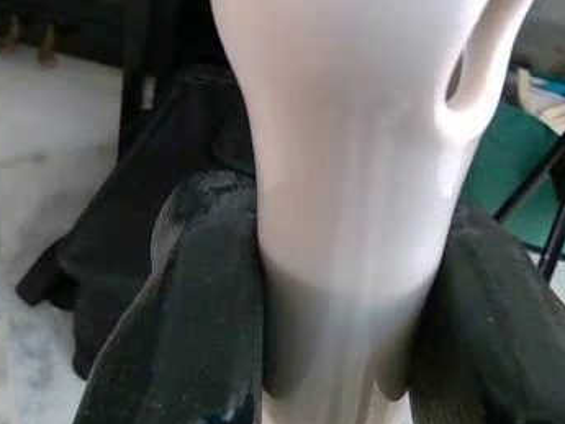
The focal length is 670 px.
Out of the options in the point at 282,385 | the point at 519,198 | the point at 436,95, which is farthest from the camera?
the point at 519,198

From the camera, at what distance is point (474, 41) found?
6.1 cm

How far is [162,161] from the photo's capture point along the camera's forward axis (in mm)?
863

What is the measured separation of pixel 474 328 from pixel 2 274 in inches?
38.91

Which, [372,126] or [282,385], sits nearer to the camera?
[372,126]

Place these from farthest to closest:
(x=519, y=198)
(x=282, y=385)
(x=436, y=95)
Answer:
1. (x=519, y=198)
2. (x=282, y=385)
3. (x=436, y=95)

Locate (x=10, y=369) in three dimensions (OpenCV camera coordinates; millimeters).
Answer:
(-353, 203, 874)

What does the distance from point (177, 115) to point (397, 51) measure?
90.1cm

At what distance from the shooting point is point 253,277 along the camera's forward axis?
0.07m

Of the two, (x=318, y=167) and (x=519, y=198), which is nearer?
(x=318, y=167)

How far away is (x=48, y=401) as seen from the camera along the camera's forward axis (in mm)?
860

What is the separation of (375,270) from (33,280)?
92.1cm

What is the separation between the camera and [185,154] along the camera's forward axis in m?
0.88

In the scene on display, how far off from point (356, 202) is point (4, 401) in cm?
89.4

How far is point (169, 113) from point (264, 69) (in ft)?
2.94

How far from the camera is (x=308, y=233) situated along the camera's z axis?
6.9 centimetres

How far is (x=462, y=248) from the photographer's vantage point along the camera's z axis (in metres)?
0.07

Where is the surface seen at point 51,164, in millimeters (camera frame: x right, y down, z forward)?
(-390, -81, 1115)

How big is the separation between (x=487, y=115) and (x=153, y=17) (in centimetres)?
87.7

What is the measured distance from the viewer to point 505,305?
67 mm

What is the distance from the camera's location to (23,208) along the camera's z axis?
40.92 inches

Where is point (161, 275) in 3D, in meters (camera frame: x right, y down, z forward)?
(-0.013, 0.007, 0.070)

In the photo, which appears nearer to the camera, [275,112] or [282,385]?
[275,112]
